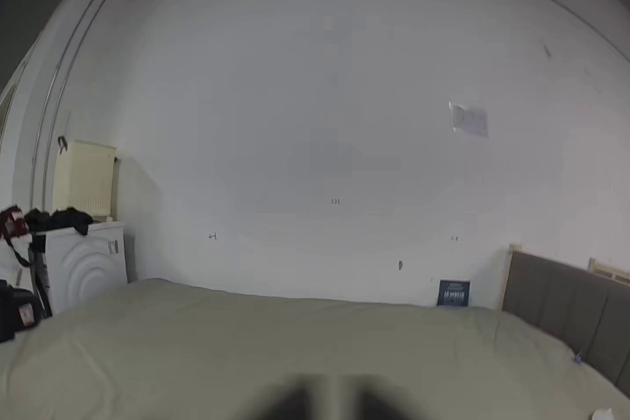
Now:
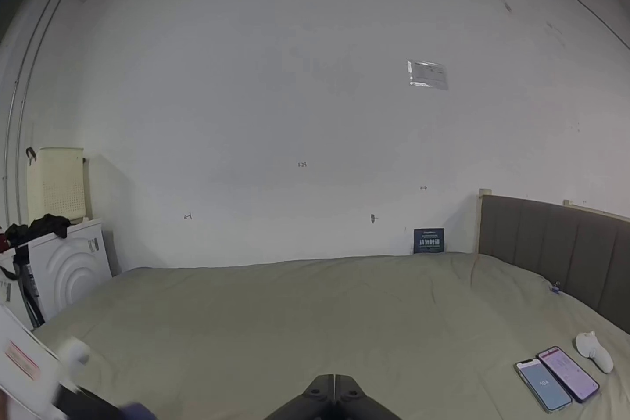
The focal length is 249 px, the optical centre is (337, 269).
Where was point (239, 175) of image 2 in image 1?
[270, 203]
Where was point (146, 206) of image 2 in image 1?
[171, 218]
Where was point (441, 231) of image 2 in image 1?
[467, 284]
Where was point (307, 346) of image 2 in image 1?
[324, 402]
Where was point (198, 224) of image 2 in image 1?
[222, 246]
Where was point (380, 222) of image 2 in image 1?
[406, 270]
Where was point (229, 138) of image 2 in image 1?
[264, 164]
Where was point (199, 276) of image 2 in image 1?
[216, 300]
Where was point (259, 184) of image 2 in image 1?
[289, 215]
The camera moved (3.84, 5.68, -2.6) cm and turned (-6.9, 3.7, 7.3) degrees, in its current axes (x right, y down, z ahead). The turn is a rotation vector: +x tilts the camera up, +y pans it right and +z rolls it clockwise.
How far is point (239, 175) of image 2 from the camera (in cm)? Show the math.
Same point in image 1: (270, 203)
Lens distortion: too large to triangulate
Depth: about 112.3 cm
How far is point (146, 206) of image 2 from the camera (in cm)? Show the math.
Same point in image 1: (171, 218)
Lens distortion: too large to triangulate
Depth: about 112.4 cm
